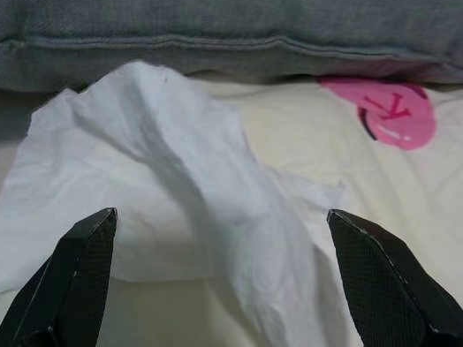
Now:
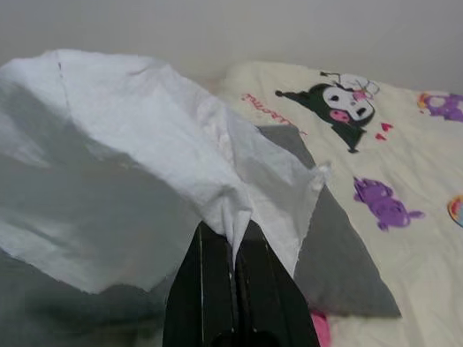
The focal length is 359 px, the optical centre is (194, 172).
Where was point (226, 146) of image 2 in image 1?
moved
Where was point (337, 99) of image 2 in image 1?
out of view
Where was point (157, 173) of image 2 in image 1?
moved
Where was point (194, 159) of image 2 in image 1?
moved
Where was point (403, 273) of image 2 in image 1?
out of view
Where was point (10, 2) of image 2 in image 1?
out of view
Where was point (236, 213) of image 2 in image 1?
moved
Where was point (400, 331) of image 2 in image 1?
out of view
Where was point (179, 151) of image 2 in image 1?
moved
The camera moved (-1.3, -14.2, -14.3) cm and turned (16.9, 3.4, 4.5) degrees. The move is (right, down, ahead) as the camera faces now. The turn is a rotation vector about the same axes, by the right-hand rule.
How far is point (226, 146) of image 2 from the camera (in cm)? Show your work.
In image 1: it moved, so can't triangulate
Depth: about 12.6 cm
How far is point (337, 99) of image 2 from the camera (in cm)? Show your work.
In image 1: out of view, so can't triangulate
Depth: about 78.6 cm
